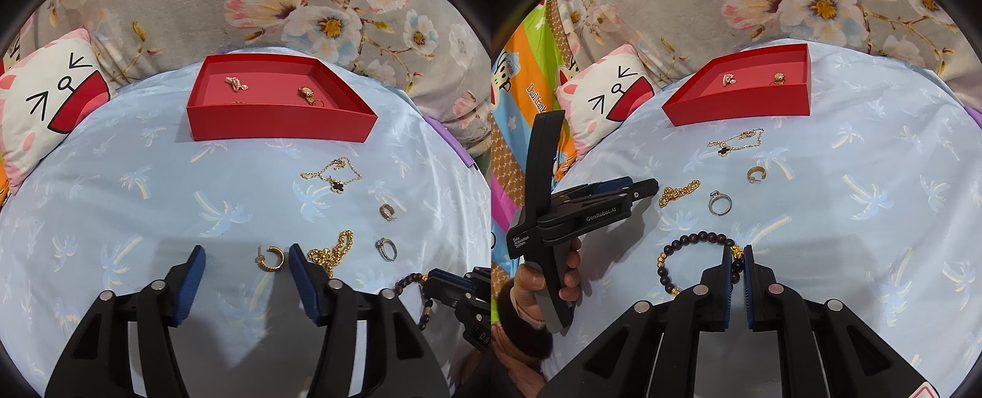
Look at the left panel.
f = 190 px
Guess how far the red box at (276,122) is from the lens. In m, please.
0.200 m
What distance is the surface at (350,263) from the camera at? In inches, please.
4.7 in
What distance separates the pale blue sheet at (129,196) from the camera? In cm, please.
15.9 cm
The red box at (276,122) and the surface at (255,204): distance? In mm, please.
105 mm
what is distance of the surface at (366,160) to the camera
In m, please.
0.200 m
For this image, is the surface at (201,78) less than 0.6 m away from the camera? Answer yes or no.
Yes
